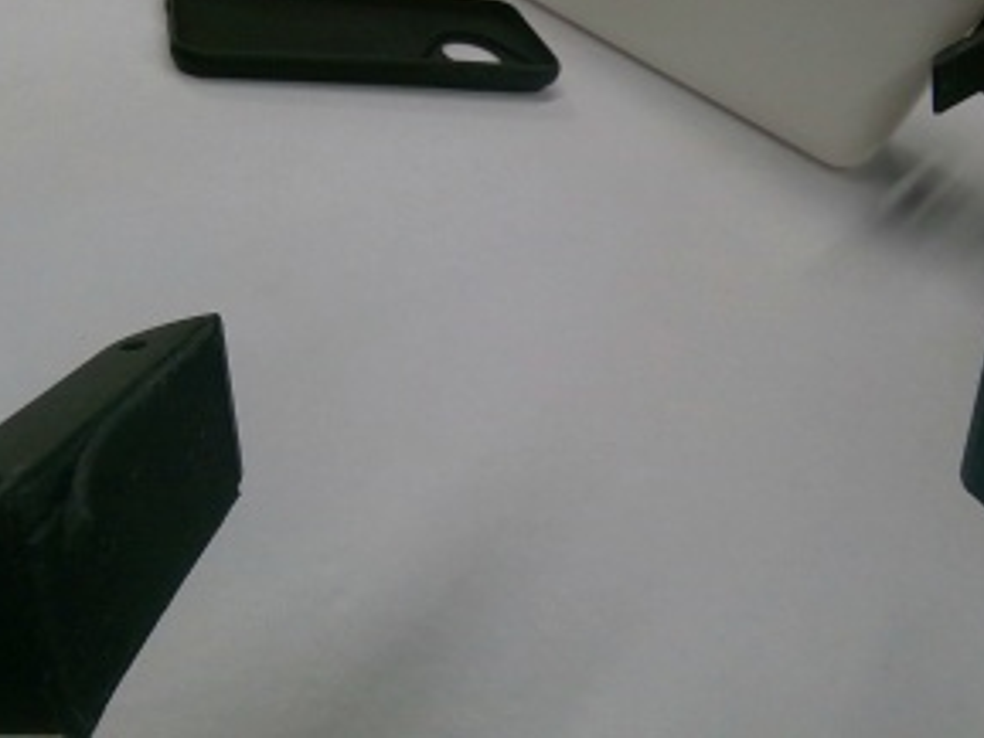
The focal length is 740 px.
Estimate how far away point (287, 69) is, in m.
0.293
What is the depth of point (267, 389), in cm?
18.9
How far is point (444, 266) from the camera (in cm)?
24.1
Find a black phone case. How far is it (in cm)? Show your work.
Pixel: (257, 28)
Edges: (170, 22), (540, 39)
Span in pixels = √((540 - 170)² + (39 - 22)²) = 370 px
Actual span ≈ 16.9 cm
Distance = focal length × actual span / span in pixels = 740 × 16.9 / 370 = 33.8 cm
